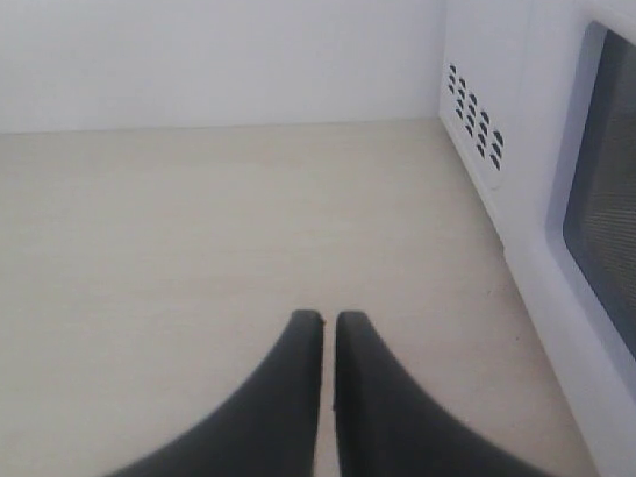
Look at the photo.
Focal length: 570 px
does point column 270, row 382 exceed 10 cm in distance from the camera
no
Tell me how far it is between point column 124, row 82 and point column 416, row 226. In cm, please. Answer in a sentence.
A straight line from point column 124, row 82 to point column 416, row 226 would be 36.7 cm long.
distance camera point column 520, row 332
In cm, please. Answer in a sentence.
The distance from the camera to point column 520, row 332 is 37.3 cm.
What is the depth value of point column 320, row 139, in cm? Answer in a sentence.
The estimated depth of point column 320, row 139 from the camera is 62.8 cm.
Point column 124, row 82 and point column 397, row 299: which one is nearer to the camera? Answer in a sentence.
Point column 124, row 82 and point column 397, row 299 differ in depth, and the closer of them is point column 397, row 299.
which is deeper point column 416, row 226 or point column 419, row 427
Answer in a sentence.
As for point column 416, row 226 and point column 419, row 427, the farther away is point column 416, row 226.
